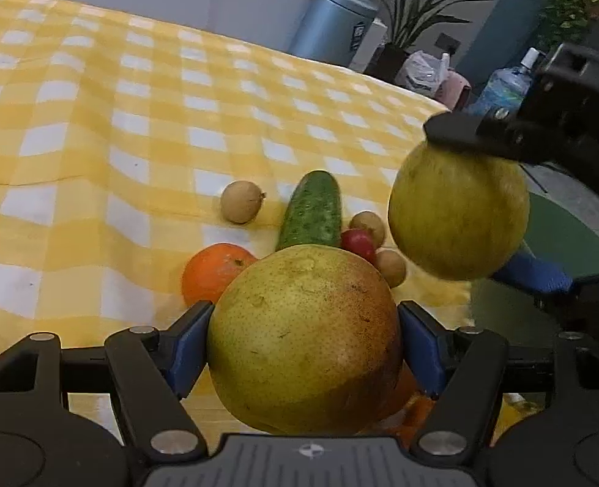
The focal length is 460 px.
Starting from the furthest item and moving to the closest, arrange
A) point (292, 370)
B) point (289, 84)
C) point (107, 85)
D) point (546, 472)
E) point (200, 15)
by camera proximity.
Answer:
point (200, 15), point (289, 84), point (107, 85), point (292, 370), point (546, 472)

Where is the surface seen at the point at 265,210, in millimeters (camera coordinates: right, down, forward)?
(-22, -22, 304)

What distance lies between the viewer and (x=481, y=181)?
6.52 inches

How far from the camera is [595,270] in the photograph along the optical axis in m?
0.34

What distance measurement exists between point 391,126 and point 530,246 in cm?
24.5

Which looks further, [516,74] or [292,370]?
[516,74]

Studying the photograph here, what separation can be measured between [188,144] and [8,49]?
19.3 centimetres

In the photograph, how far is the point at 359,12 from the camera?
58.51 inches

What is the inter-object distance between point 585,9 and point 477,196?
2.82 metres

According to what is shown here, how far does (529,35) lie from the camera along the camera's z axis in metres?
2.30

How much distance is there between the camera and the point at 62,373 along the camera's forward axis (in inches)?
3.31

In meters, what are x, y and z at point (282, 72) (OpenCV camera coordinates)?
(-0.020, -0.201, 0.514)

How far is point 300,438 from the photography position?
2.52 inches

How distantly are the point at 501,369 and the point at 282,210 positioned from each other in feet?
0.80

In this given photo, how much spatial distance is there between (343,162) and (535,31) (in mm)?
2610

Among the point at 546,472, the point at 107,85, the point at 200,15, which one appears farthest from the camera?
the point at 200,15

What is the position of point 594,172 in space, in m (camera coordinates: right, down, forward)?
(0.096, -0.021, 0.125)

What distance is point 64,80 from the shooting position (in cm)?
29.0

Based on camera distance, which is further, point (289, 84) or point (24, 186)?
point (289, 84)

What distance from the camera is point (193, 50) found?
458 millimetres

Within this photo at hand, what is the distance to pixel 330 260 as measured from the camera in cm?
12.7

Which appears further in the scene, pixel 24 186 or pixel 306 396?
pixel 24 186

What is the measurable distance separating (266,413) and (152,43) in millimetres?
430
